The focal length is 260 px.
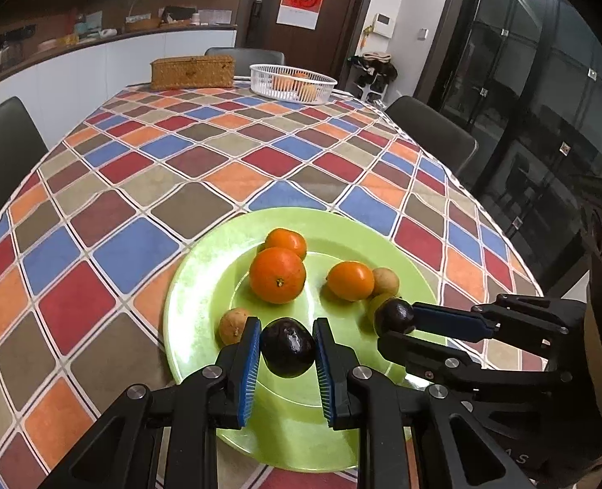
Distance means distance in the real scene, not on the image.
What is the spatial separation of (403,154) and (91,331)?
0.609m

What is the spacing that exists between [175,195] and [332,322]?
8.32 inches

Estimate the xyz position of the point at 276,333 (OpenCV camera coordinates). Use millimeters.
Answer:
(-10, 38, 105)

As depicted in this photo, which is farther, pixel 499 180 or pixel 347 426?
pixel 499 180

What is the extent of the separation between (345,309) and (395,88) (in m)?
2.113

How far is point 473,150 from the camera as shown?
0.497 metres

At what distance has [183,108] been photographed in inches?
18.27

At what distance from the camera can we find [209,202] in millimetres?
260

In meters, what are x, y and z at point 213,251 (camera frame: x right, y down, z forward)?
(-0.069, 0.005, 0.192)

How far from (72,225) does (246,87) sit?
0.678 m

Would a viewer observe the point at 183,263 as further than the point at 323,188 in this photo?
No

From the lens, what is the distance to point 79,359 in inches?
4.61

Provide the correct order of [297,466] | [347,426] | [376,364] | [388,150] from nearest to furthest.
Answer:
[347,426] → [297,466] → [376,364] → [388,150]

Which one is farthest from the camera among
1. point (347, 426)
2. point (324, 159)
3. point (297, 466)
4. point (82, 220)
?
point (324, 159)

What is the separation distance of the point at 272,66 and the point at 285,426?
906 mm

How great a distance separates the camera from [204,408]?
0.059 m

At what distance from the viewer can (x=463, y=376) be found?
0.267 ft

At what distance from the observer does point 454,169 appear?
53.4cm

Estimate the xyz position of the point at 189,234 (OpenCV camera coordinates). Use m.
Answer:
(-0.103, -0.010, 0.222)

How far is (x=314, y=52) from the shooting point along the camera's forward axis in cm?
178.4

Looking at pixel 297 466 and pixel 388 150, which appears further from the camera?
pixel 388 150

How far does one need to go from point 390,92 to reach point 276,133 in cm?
186.9

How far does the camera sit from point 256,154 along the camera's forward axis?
0.355 metres
